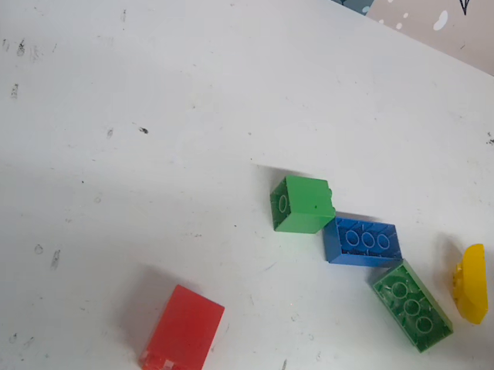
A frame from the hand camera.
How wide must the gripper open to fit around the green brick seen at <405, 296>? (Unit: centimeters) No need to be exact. 3
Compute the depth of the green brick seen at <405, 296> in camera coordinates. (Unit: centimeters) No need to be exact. 32
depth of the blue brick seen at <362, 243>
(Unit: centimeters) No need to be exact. 33
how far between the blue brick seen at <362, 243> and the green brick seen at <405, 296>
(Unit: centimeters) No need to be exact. 5
